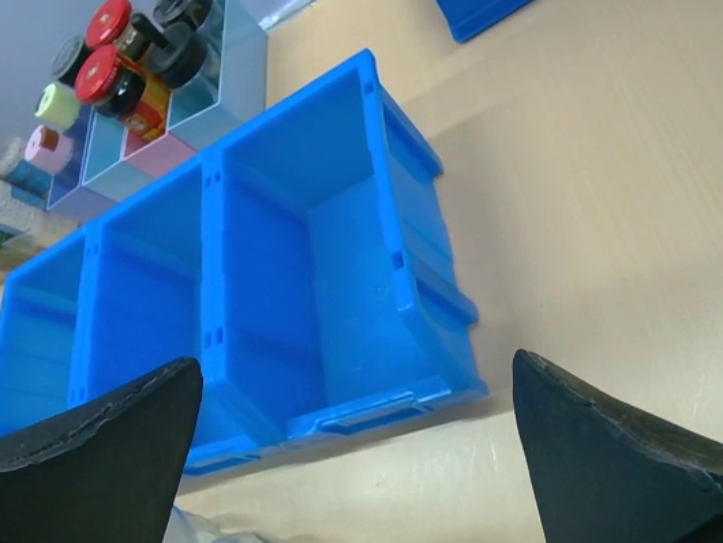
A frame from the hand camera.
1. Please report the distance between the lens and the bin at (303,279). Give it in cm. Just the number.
46
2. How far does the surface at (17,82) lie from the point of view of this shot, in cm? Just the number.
73
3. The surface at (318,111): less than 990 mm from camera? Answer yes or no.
Yes
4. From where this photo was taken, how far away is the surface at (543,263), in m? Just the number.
0.37
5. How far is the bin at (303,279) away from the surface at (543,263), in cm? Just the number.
20
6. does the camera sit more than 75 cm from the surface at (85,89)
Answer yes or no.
No
